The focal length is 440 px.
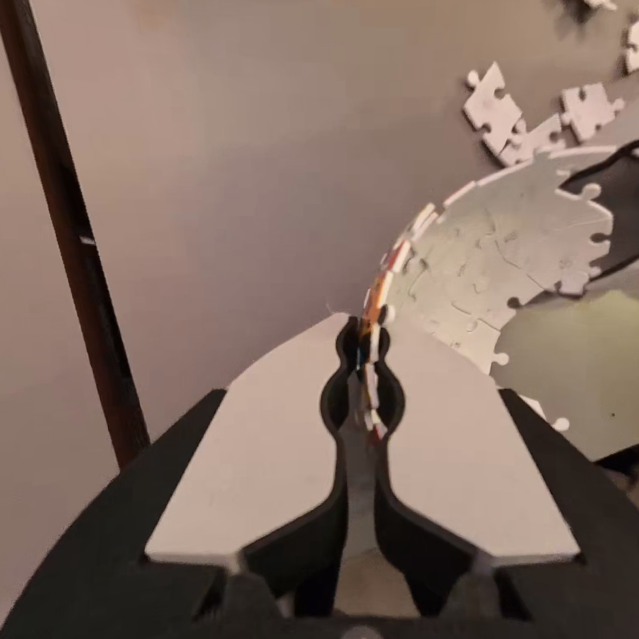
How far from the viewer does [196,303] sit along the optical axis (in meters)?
0.179

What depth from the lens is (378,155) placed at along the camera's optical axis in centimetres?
19.7

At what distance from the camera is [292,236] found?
18.8 centimetres

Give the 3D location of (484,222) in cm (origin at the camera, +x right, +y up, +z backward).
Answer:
(6.1, 3.4, -15.7)

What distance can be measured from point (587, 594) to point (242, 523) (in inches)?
1.96

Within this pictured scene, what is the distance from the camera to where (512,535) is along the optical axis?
0.060m

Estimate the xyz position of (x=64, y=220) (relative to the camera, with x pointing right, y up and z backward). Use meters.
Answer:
(-0.098, 0.037, -0.186)

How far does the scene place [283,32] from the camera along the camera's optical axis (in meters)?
0.193

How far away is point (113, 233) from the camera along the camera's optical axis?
0.176m

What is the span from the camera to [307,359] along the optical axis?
10.4 cm

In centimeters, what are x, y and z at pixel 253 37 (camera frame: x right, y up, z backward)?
(-2.5, 11.3, -19.1)

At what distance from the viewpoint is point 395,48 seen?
20.2cm

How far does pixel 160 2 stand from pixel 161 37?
0.044ft

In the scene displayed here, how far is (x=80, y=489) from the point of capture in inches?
6.86
